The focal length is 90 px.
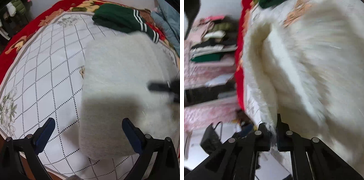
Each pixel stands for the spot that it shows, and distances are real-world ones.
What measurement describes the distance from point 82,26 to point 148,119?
43.2 cm

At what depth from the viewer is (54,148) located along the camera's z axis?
0.161m

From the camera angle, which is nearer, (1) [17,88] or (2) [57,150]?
(2) [57,150]

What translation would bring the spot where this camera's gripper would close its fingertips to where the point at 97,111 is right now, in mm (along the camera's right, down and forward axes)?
(20, 7, 57)

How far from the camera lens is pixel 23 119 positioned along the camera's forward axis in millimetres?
180

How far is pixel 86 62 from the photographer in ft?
0.783

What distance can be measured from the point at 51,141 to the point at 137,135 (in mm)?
191

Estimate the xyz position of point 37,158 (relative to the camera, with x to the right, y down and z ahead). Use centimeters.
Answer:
(-3.7, 4.8, 3.6)

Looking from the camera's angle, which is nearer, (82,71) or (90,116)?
(90,116)

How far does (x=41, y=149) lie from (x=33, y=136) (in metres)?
0.015

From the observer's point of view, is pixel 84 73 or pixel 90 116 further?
pixel 84 73

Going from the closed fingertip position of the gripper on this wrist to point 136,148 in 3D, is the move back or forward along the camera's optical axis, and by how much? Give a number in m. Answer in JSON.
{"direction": "back", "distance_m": 0.069}

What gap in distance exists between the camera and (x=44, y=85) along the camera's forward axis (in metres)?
0.216

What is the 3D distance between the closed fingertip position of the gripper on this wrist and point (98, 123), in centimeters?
6.2

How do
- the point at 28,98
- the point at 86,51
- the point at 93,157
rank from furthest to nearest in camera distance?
the point at 86,51
the point at 28,98
the point at 93,157

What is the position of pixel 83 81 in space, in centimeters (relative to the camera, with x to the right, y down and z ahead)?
(-1.7, -2.3, 22.1)

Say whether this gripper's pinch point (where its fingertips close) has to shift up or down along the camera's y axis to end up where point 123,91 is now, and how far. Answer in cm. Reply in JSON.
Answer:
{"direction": "up", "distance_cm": 3.7}

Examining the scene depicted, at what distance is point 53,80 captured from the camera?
0.221 m

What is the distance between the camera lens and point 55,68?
0.233 meters

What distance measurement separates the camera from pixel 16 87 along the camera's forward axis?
21.0cm

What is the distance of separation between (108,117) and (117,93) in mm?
61

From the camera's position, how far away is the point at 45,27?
321 mm

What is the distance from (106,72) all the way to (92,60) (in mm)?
57

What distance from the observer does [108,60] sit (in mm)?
238

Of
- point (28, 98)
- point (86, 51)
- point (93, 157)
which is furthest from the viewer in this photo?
point (86, 51)

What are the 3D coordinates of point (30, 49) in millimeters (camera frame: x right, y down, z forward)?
(-257, -181, 271)

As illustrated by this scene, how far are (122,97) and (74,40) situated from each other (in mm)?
257
